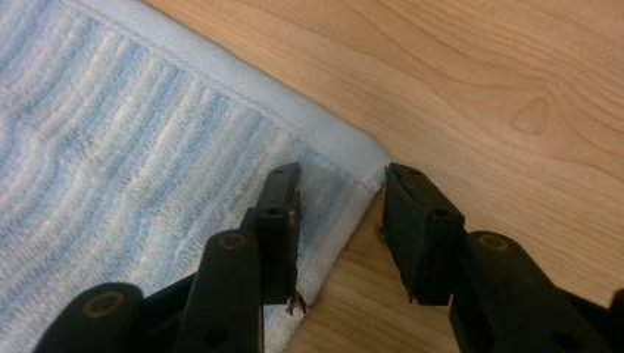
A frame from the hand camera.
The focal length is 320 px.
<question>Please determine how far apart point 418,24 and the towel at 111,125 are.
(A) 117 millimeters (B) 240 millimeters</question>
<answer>(A)</answer>
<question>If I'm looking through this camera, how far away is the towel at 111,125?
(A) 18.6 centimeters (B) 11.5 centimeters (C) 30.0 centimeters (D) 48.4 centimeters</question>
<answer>(B)</answer>
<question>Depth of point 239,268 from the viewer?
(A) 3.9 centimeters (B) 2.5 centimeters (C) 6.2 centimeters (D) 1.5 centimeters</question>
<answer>(C)</answer>
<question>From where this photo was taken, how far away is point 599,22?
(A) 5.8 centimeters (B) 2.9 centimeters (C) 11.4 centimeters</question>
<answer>(C)</answer>
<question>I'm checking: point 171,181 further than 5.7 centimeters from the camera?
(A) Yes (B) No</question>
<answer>(A)</answer>
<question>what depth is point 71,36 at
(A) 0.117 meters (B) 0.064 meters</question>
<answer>(A)</answer>
